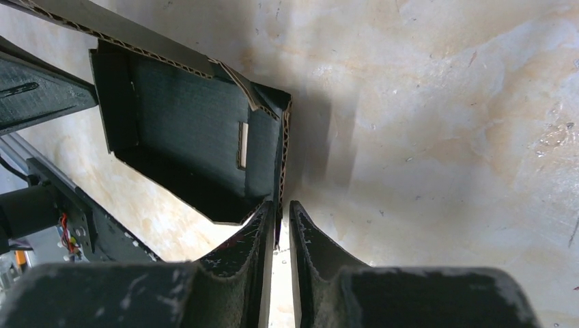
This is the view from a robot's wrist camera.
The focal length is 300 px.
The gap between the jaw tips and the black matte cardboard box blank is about 3.5 inches.
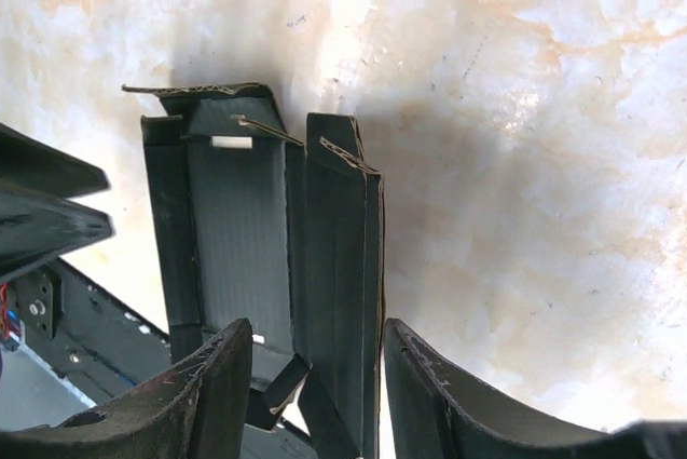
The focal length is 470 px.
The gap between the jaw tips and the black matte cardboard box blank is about 5.2 inches.
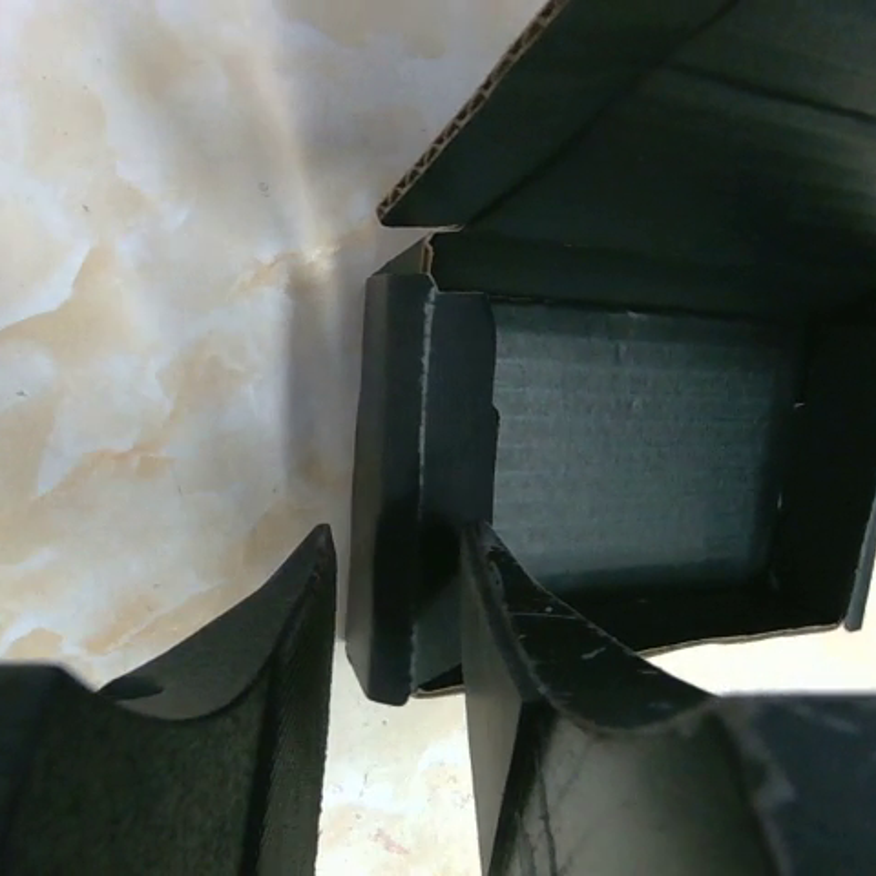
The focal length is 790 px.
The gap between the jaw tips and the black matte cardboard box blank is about 3.3 inches.
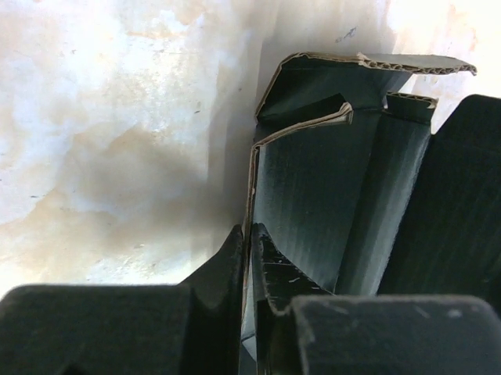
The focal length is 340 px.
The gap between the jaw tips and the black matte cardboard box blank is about 3.3 inches.
